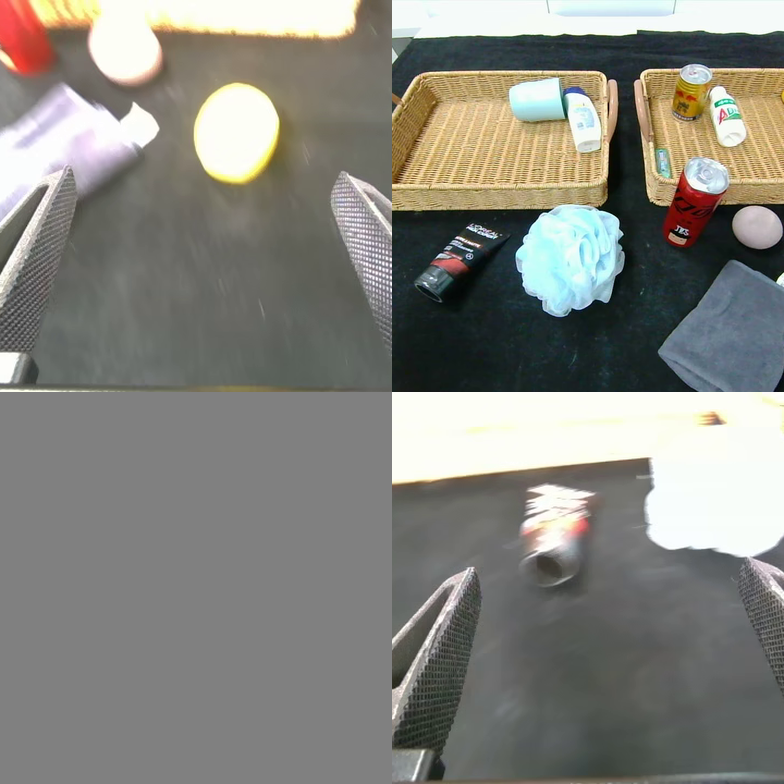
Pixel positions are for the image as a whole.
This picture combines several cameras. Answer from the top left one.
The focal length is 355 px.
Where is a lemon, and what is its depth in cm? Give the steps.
Pixel: (236, 134)
Edges: (196, 117), (274, 149)
Apparent span = sqrt((274 - 196)^2 + (149 - 117)^2) = 84 px
Real span ≈ 6.8 cm
Distance from the camera = focal length * real span / apparent span = 355 * 6.8 / 84 = 28.7 cm
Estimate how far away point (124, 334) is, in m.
0.270
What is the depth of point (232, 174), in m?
0.284
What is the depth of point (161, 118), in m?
0.345
